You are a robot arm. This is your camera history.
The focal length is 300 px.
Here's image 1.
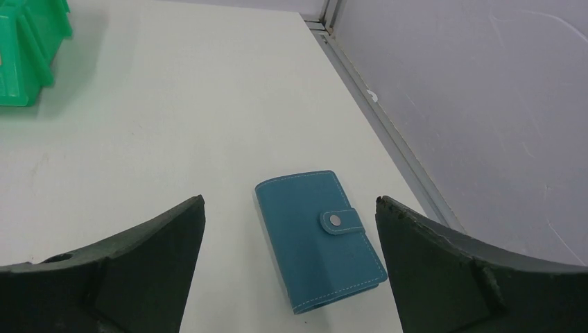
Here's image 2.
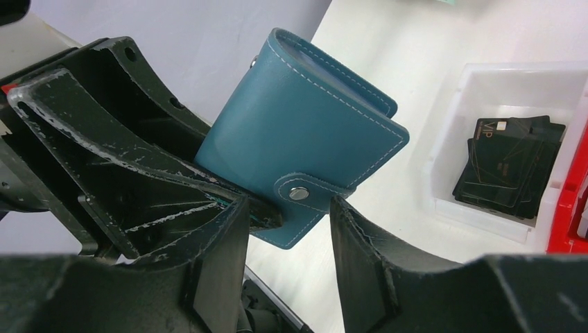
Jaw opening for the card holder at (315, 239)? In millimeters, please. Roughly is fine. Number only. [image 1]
74
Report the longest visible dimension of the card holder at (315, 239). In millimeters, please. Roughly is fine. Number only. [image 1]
107
